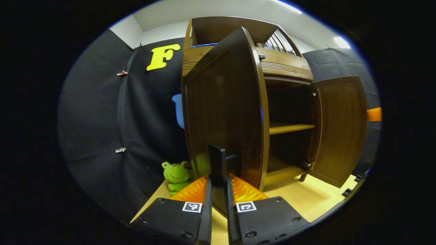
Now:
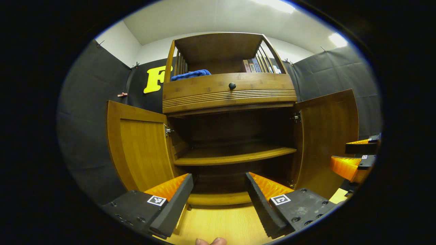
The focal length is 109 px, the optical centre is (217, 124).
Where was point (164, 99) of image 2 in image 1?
[185, 63]
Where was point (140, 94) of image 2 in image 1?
[142, 73]
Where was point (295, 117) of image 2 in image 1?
[313, 94]
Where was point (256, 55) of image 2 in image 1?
[268, 41]
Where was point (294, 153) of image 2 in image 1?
[312, 128]
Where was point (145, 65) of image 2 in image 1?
[149, 46]
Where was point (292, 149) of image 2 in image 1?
[310, 125]
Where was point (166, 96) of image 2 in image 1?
[187, 60]
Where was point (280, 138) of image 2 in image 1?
[294, 118]
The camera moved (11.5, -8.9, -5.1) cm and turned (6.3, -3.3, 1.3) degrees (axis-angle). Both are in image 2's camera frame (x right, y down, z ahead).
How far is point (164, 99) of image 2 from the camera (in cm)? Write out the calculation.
In image 1: (185, 63)
Lens distortion: too large to triangulate
Depth by eye ≈ 38.9 cm
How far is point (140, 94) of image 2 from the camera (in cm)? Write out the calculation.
In image 1: (142, 73)
Lens distortion: too large to triangulate
Depth by eye ≈ 78.2 cm
